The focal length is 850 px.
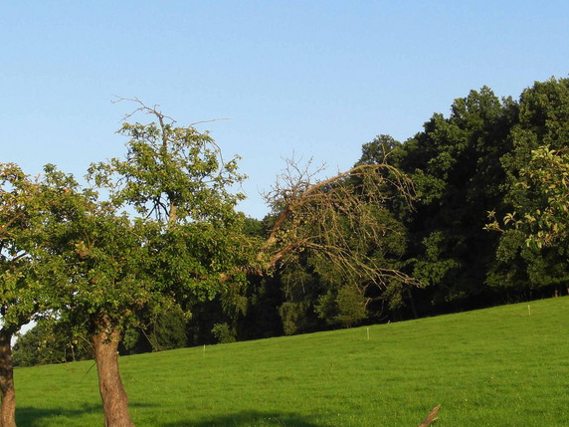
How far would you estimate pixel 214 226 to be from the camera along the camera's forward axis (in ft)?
80.1

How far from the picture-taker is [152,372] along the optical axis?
174ft

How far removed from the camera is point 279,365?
5053cm

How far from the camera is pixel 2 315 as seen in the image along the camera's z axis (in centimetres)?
2765

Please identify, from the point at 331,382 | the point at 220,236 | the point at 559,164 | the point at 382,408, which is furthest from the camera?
the point at 331,382

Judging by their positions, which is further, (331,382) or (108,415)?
(331,382)

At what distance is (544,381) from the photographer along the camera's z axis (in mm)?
30164

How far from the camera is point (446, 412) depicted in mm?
24863

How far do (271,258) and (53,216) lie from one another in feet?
21.3

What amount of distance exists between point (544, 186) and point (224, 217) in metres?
11.1

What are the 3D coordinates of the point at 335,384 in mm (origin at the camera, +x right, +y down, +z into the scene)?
(2272, 7591, 37300)

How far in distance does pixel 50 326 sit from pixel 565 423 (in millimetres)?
14076

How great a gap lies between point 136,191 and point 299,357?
32652 millimetres

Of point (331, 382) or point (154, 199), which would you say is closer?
point (154, 199)

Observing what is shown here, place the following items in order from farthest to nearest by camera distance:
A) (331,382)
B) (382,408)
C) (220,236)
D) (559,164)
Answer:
1. (331,382)
2. (382,408)
3. (220,236)
4. (559,164)

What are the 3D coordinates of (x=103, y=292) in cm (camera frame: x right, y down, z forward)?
(-479, 210, 2290)

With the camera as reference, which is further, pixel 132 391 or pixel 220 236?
pixel 132 391

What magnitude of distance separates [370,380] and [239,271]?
14.9 metres

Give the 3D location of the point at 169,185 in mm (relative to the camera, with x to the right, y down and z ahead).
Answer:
(-3165, -765, 23713)

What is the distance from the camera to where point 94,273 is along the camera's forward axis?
23167mm

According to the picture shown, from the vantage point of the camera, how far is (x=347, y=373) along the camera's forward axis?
41.6m

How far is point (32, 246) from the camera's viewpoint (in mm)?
24835

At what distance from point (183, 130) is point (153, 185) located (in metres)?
1.78
